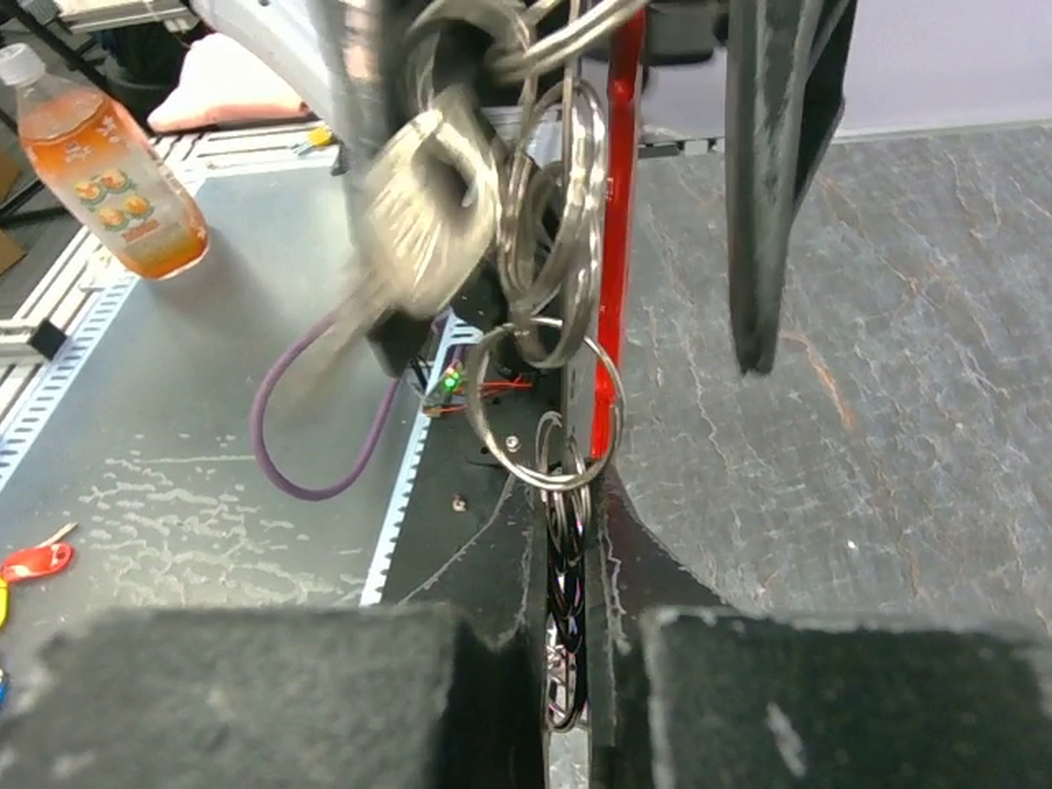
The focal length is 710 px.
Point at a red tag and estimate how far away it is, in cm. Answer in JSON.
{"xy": [32, 562], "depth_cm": 49.7}
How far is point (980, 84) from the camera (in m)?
0.63
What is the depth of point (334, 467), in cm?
50.2
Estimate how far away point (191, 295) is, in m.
0.65
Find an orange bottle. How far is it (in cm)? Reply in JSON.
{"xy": [101, 168], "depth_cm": 57.2}
